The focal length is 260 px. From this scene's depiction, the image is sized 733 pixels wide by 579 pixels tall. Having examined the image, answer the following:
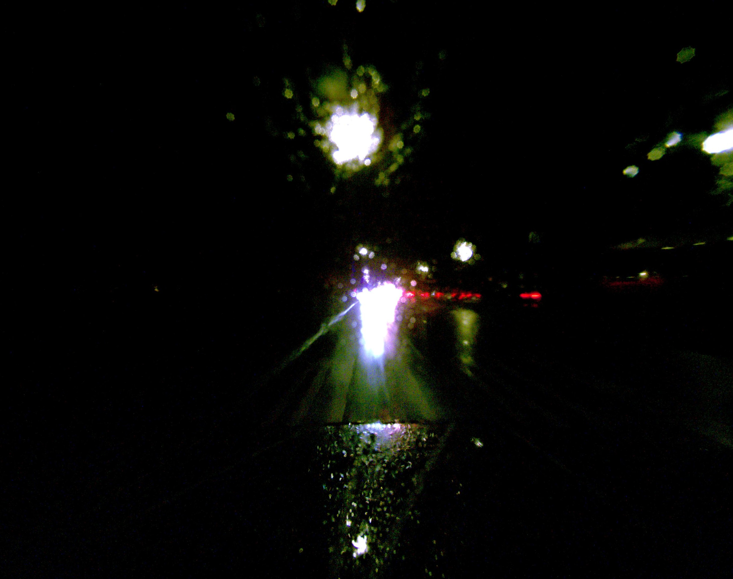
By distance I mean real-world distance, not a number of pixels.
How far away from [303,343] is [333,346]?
0.93 m

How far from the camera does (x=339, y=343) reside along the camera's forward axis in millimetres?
8318

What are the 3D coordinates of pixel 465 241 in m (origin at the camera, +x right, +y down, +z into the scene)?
(30.12, -15.72, 79.85)

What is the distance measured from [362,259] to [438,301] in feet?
69.0

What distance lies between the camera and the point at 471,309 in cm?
1860

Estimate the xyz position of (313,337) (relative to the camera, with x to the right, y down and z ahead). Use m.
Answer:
(-1.88, 1.54, 8.80)

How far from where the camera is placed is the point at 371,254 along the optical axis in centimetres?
2992

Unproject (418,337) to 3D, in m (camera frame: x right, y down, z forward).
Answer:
(1.78, 1.59, 9.00)

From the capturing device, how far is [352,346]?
7.65m

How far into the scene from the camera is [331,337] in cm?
953

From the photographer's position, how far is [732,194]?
69.1 ft

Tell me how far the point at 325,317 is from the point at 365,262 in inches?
1384

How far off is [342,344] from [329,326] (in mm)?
3624

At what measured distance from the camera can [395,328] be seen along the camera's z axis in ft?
37.1

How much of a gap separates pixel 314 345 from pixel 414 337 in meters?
3.45

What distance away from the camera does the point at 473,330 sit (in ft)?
34.0

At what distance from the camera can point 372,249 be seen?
28415 millimetres

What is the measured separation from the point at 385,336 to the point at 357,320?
221 inches
